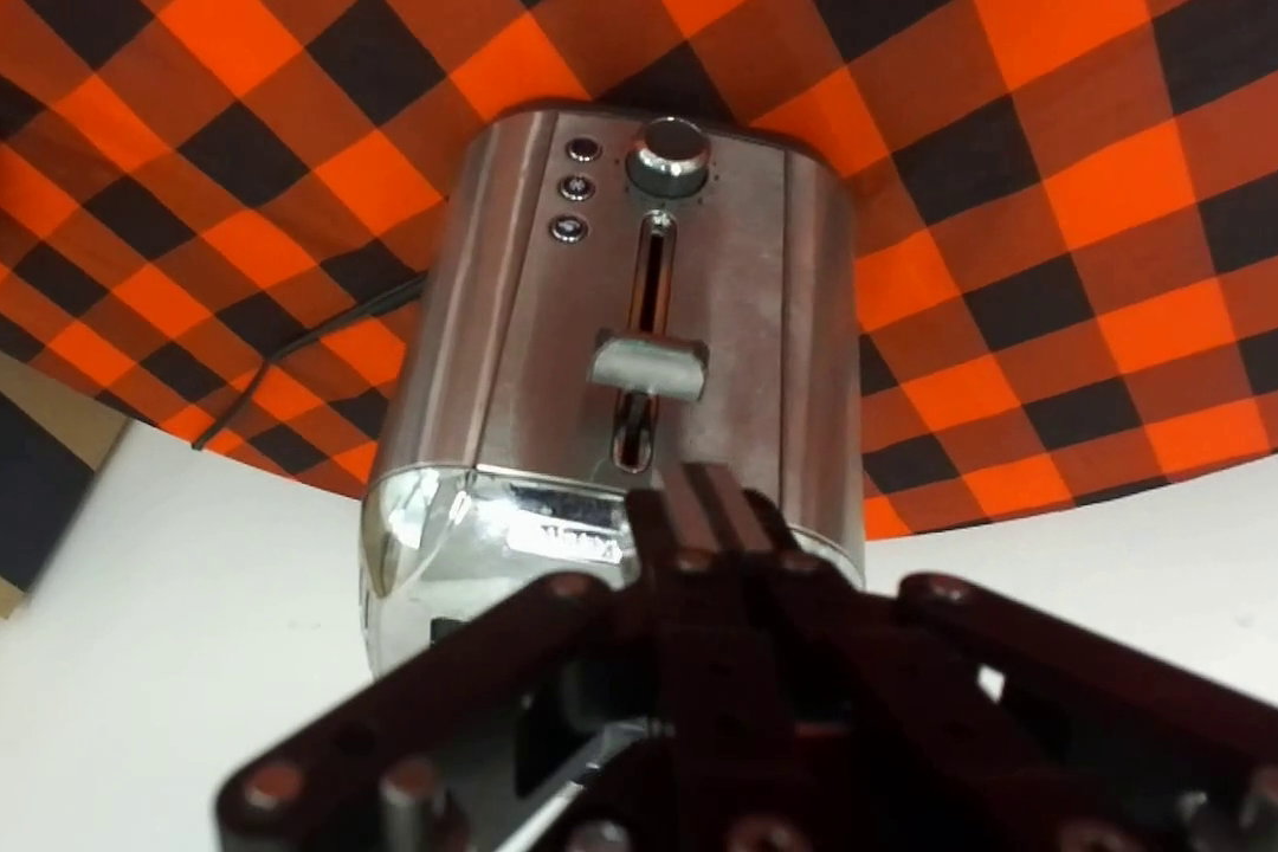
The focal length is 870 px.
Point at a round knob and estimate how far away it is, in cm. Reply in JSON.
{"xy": [667, 155], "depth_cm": 27.8}
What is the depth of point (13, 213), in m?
0.420
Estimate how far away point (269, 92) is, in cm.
34.2
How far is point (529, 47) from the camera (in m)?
0.309
